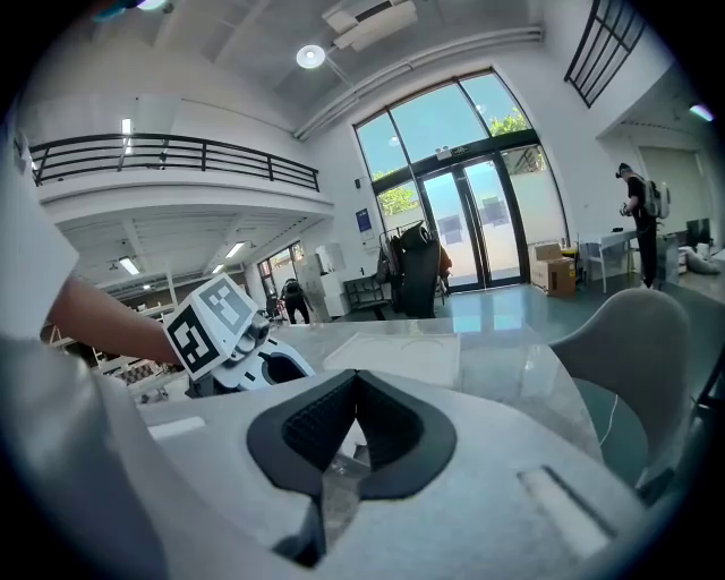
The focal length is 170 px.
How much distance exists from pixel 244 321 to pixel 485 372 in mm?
397

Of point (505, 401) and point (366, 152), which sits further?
point (366, 152)

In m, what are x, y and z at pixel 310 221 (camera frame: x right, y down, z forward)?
(-1.330, -1.695, 4.157)

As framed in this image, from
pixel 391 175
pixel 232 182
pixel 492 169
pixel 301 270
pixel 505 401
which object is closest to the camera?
pixel 505 401

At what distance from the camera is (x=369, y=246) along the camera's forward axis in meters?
3.57

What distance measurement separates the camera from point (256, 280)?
18.034 ft

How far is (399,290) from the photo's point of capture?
3.04 meters

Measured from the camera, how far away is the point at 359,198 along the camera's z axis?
11.408 ft

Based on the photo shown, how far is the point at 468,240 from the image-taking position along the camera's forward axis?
9.580 ft

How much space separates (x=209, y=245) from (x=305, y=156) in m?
3.37

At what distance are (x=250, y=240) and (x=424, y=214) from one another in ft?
14.53

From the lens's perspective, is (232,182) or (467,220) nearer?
(232,182)

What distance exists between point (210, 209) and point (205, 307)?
121.02 inches

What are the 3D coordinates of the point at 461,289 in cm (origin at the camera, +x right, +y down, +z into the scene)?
(198.9, 4.8, 315.7)

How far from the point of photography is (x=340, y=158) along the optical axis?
345.8cm

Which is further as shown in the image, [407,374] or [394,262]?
[394,262]

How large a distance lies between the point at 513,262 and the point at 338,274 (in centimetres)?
356.0

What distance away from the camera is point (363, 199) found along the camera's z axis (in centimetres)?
344.7

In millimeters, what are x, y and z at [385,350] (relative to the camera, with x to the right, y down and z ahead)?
(46, 126, 325)

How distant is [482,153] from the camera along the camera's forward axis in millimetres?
2300

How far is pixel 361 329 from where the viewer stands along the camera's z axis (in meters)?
0.68

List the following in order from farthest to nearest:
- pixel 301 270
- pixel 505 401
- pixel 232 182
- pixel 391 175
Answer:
pixel 301 270 > pixel 391 175 > pixel 232 182 > pixel 505 401

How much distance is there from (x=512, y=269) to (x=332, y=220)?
395.9 cm
